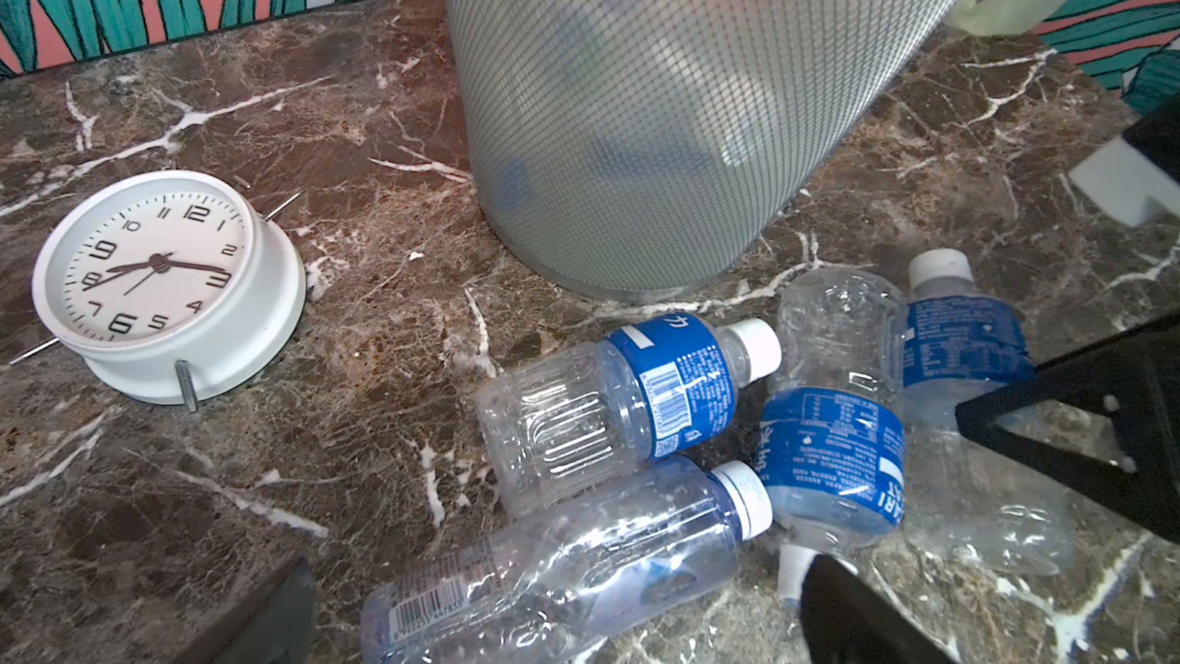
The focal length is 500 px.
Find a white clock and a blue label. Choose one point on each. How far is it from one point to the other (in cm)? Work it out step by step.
White clock: pixel (169, 279), depth ~ 25.4 cm
Blue label: pixel (673, 353), depth ~ 23.5 cm
Offset across the image ~ 25.6 cm
Depth offset = 25.4 - 23.5 = 1.9 cm
Straight-line distance = sqrt(offset across the image**2 + depth offset**2) = sqrt(25.6**2 + 1.9**2) = 25.7 cm
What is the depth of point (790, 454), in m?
0.231
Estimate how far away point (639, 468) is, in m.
0.233
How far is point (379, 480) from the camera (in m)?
0.259
